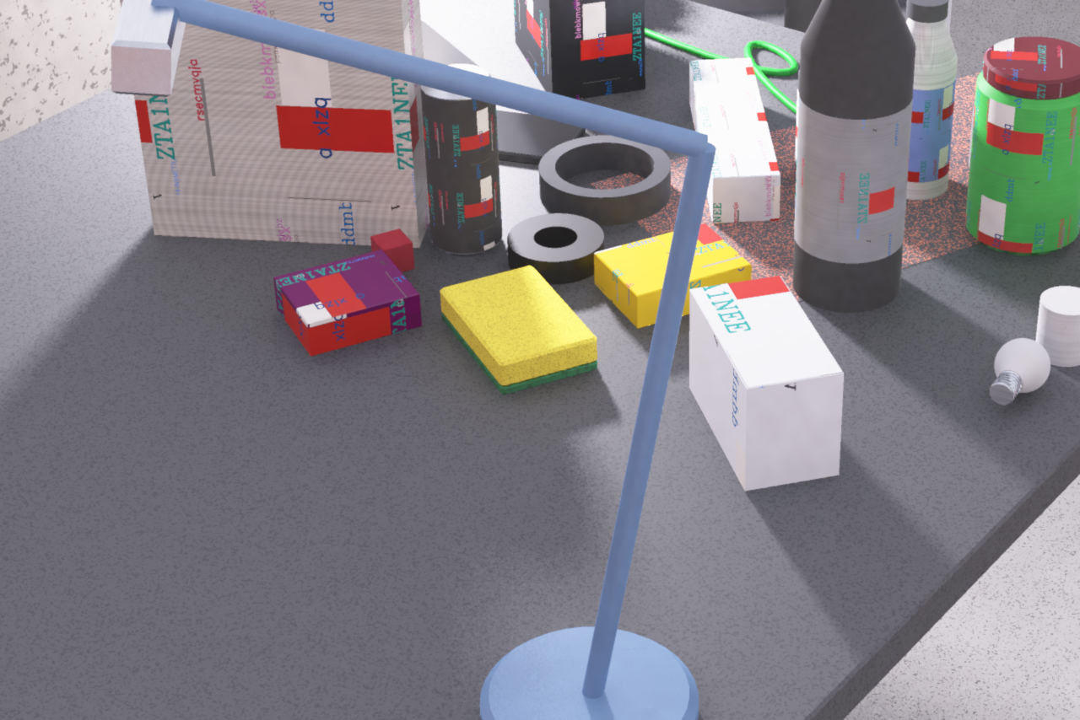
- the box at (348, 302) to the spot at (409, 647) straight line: 0.3 metres.
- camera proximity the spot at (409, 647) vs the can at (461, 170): The spot at (409, 647).
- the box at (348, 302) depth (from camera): 1.5 metres.
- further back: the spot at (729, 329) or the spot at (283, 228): The spot at (283, 228).
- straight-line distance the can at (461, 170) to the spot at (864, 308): 0.3 metres.
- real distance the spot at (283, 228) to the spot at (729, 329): 0.4 metres.
